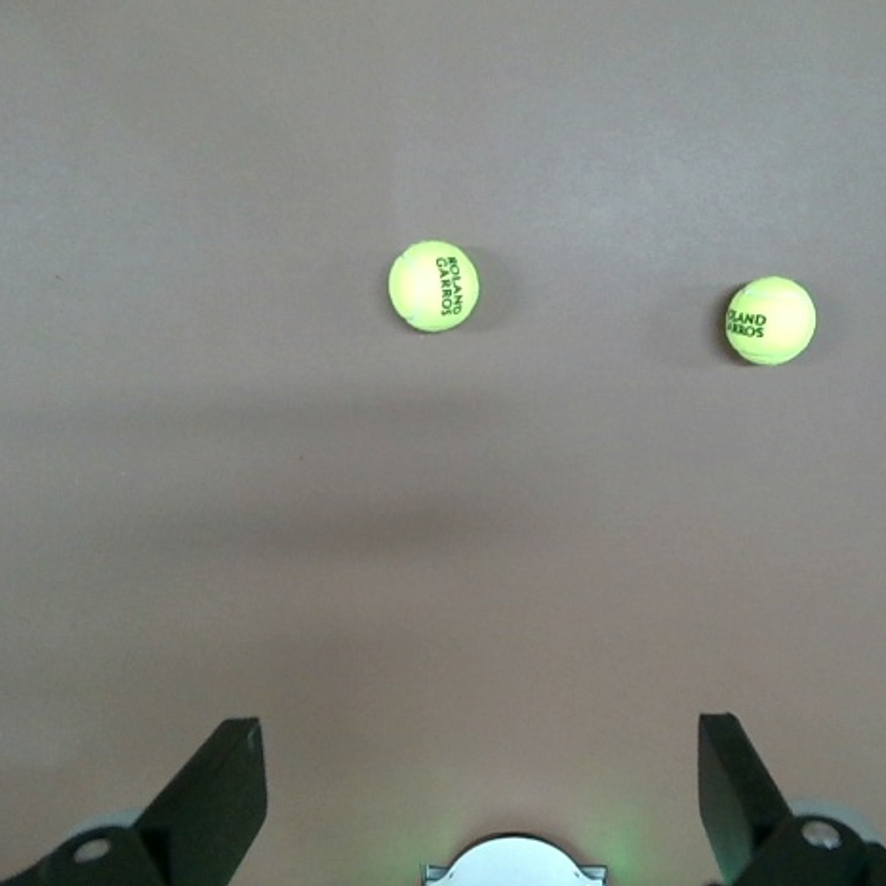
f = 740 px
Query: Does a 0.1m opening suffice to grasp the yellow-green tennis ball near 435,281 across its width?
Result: yes
